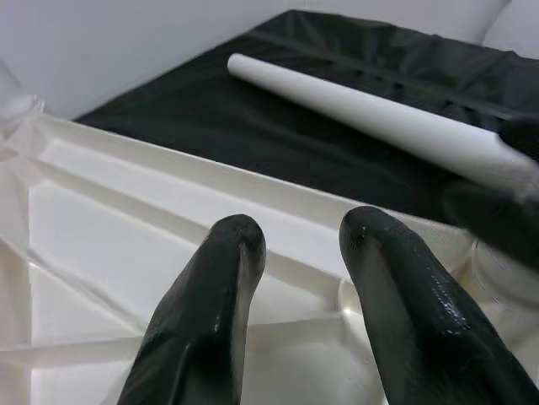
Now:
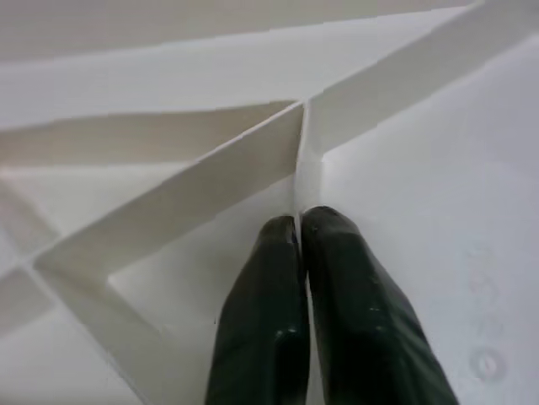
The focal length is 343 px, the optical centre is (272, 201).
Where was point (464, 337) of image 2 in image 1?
out of view
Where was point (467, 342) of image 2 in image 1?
out of view
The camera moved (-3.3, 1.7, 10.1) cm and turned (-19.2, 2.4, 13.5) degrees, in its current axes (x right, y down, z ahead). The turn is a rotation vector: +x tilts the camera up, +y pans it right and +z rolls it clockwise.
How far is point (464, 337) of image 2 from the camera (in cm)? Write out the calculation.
Match in image 1: out of view, so can't triangulate
Depth by eye ≈ 9.1 cm
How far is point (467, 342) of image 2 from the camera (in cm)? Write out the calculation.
Match in image 1: out of view, so can't triangulate
Depth by eye ≈ 9.1 cm
